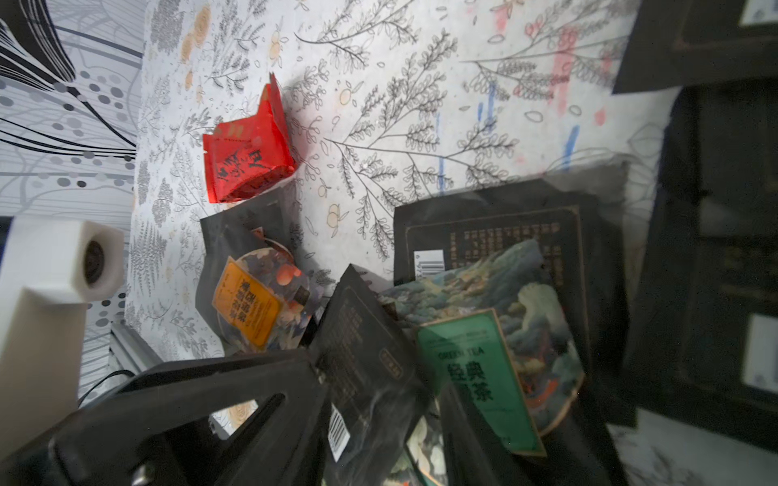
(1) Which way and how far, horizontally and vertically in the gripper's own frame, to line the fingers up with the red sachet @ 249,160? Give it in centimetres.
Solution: Left by 9.1cm, then up by 5.3cm.
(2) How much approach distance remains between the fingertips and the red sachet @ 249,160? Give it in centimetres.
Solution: 12.0cm.
